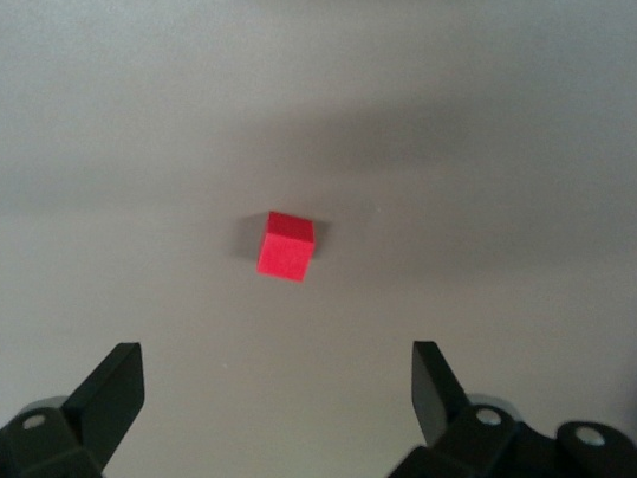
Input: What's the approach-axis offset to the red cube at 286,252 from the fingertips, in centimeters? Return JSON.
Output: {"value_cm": 16.6}
